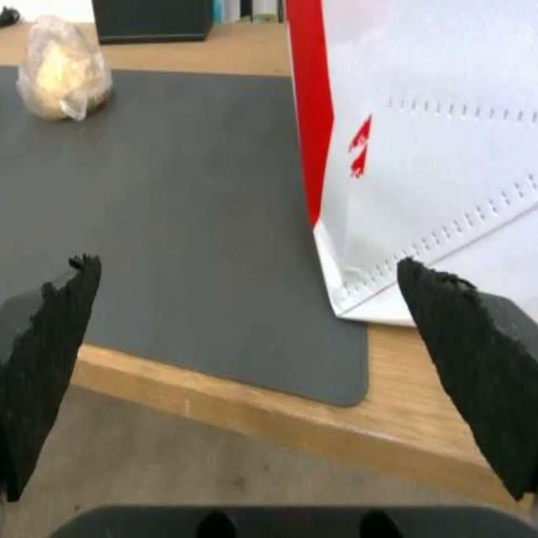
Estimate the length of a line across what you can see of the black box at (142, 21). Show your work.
Actual size ~ 21.0 cm
Edge pixels: (96, 21), (211, 21)
Size in the image = 211 - 96 = 115 px
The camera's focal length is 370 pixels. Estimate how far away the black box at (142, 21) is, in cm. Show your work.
Depth = focal length * actual size / size in the image = 370 * 21.0 / 115 = 67.6 cm
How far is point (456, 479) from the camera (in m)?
0.18
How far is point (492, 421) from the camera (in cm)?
8.5
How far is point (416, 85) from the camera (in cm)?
16.0
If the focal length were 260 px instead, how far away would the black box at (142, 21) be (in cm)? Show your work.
Depth = focal length * actual size / size in the image = 260 * 21.0 / 115 = 47.5 cm
